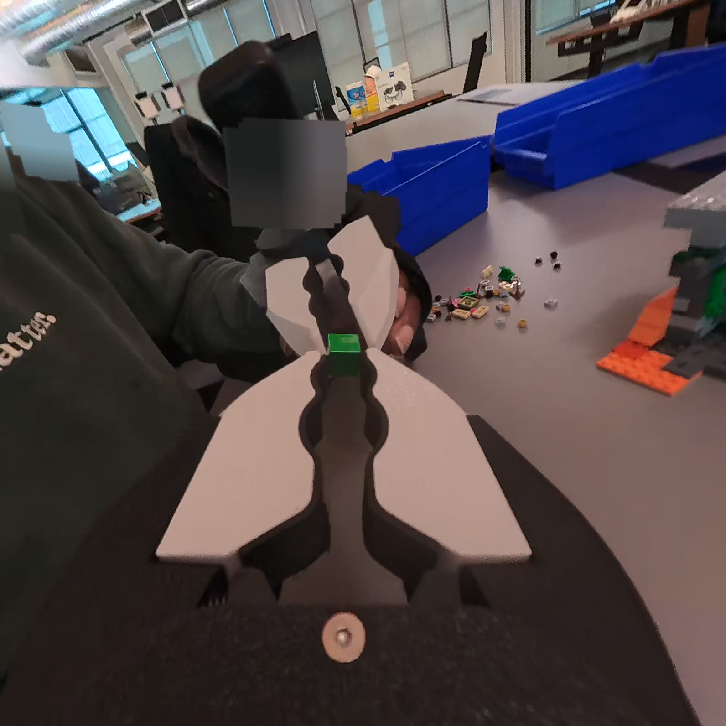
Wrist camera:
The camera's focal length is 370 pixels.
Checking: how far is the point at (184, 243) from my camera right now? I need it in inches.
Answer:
49.7 inches.
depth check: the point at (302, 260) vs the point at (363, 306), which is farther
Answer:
I think the point at (302, 260).
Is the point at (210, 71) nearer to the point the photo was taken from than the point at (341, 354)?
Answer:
No.
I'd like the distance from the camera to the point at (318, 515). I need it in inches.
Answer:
Its depth is about 2.8 inches.
